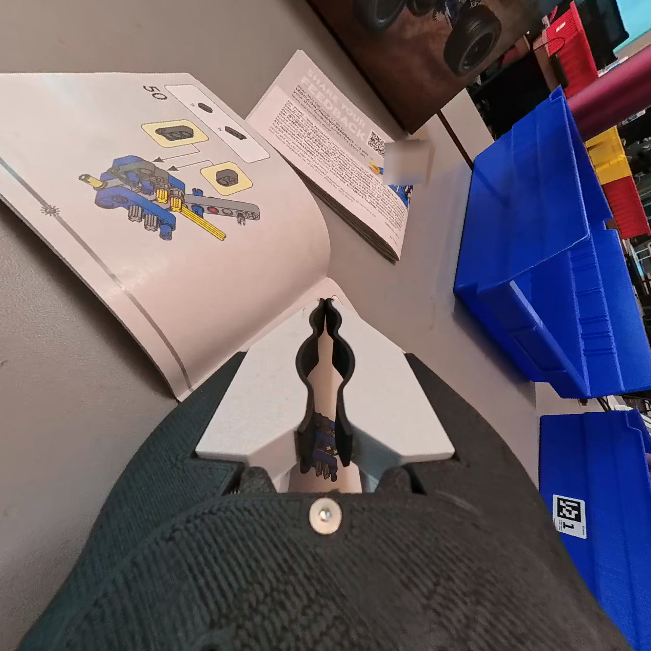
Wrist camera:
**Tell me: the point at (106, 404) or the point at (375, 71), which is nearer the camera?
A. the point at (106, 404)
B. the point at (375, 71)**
A. the point at (106, 404)

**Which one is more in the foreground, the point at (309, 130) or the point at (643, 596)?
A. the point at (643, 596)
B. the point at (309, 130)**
B. the point at (309, 130)

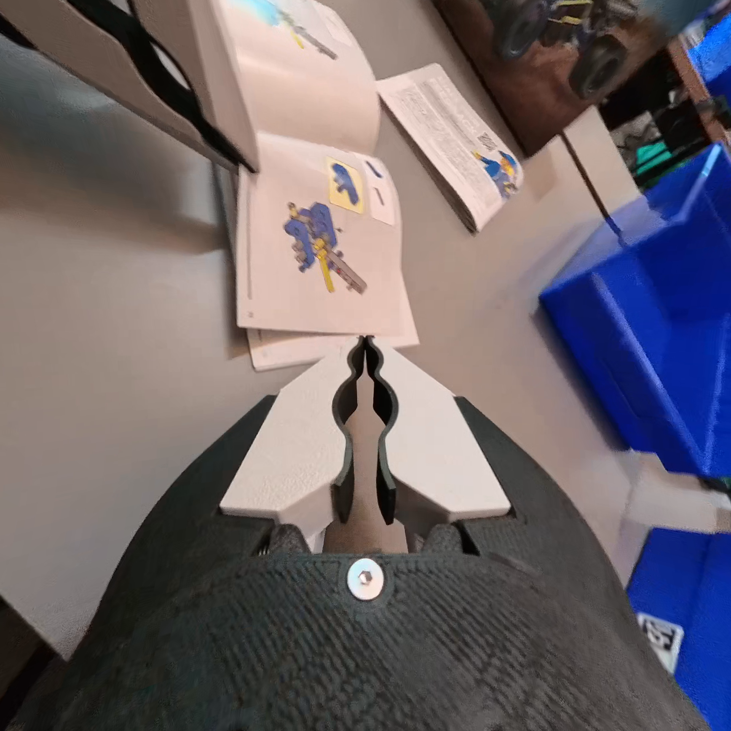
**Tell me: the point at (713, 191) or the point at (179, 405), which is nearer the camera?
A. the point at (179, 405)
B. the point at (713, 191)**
A. the point at (179, 405)

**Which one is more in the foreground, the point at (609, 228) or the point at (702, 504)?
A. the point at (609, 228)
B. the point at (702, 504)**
A. the point at (609, 228)

